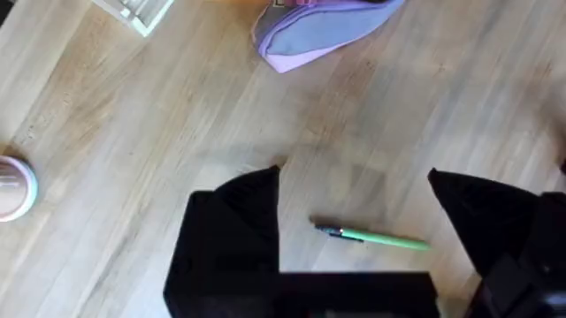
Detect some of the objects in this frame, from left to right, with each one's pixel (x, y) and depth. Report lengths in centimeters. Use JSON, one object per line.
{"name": "purple gray pencil case", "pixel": [288, 38], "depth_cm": 36.4}
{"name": "green pen", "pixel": [335, 231], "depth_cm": 40.0}

